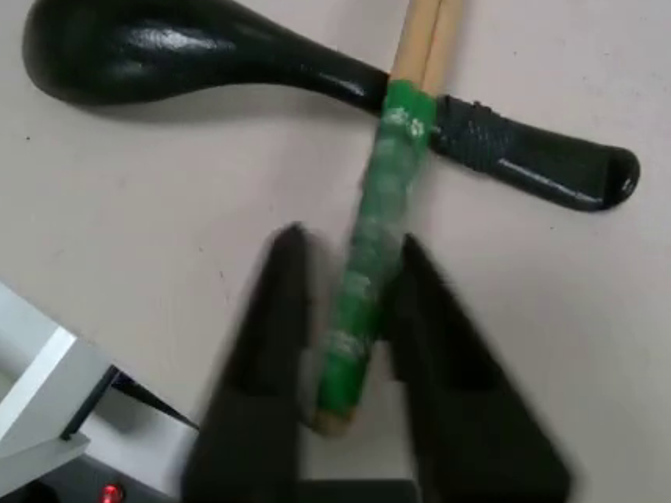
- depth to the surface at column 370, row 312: 11 cm
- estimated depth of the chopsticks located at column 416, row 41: 13 cm
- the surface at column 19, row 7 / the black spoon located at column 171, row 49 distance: 6 cm
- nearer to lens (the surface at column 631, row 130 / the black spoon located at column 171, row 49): The black spoon located at column 171, row 49
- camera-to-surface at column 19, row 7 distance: 15 cm
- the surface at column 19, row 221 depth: 13 cm
